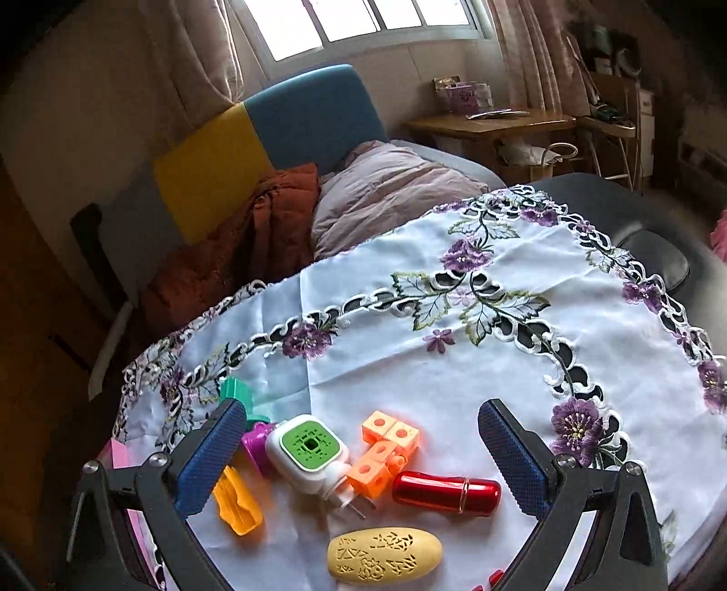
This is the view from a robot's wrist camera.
How far away does the surface at (194, 314) sit from the point where this was shot? Answer in mm. Tell me briefly.
Answer:
Roughly 543 mm.
Which one is farther, camera-wise: the surface at (246, 533) or the surface at (346, 218)? Answer in a sentence.
Answer:
The surface at (346, 218) sits farther back.
Please give distance of the surface at (194, 314) from the surface at (166, 253). Answer in mm. Answer in a sentence.
Answer:
It comes to 430 mm.
Could you tell me how far apart the surface at (246, 533) and the surface at (538, 282) really are? Answer in mm. Tell me briefly.
Answer:
About 367 mm apart.
The surface at (495, 313): more than 300 mm from the lens or not? True or false?
Answer:
false
What's the camera's distance to the surface at (166, 253)? Answer in mm. Tell me briefly.
Answer:
About 770 mm from the camera.
